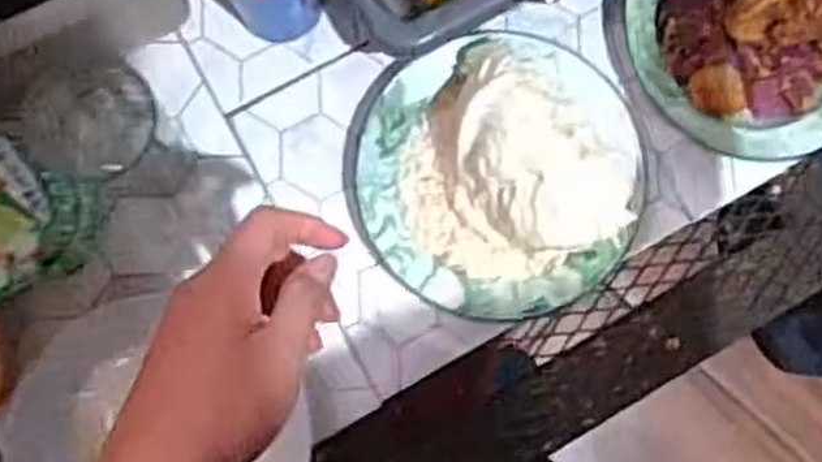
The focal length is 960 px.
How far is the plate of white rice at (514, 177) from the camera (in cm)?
68.4
